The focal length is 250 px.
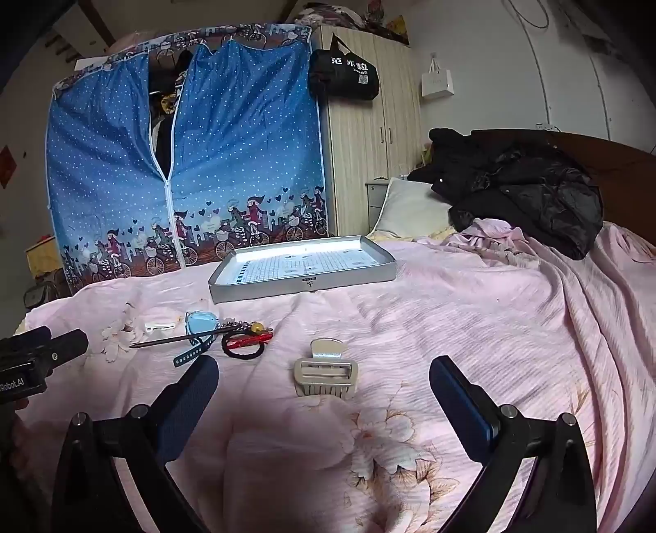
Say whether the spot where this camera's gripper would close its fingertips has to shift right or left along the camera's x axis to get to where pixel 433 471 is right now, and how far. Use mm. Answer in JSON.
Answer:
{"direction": "right", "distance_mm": 76}

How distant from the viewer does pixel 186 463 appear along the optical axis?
145 mm

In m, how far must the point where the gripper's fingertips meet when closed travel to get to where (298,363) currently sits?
0.120

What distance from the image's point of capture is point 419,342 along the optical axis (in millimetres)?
285

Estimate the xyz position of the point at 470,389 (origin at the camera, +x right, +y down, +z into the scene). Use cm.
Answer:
(5.3, 3.7, 7.4)

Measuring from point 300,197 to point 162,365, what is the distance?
1.074m

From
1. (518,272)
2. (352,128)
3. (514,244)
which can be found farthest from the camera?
(352,128)

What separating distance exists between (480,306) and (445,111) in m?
1.516

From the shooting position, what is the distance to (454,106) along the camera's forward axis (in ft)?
3.582

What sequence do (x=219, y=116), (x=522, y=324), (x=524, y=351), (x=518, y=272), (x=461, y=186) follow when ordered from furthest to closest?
(x=219, y=116) > (x=461, y=186) > (x=518, y=272) > (x=522, y=324) > (x=524, y=351)

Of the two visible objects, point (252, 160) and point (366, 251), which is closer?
point (366, 251)

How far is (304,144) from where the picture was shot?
1106 millimetres

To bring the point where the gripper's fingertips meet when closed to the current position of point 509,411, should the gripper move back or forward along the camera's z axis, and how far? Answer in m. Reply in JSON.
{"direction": "back", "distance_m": 0.070}

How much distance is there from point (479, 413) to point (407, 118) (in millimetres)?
1731

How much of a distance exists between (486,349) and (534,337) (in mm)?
69

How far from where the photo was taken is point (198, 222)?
1.032 m

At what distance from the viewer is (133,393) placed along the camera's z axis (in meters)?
0.203

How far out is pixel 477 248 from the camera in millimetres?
522

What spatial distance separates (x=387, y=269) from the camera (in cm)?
45.0

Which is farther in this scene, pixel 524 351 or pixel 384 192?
pixel 384 192

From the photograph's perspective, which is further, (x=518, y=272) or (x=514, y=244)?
(x=514, y=244)

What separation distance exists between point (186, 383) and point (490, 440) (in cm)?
10.4

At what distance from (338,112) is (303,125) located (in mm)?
258

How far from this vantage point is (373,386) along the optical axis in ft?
0.759

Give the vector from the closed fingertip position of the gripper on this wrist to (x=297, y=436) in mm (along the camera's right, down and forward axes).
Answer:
(-23, 85, 49)

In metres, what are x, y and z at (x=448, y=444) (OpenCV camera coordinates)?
(0.097, 0.123, 0.151)

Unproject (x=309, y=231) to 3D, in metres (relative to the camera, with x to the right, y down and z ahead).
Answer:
(-0.075, -0.286, 1.305)
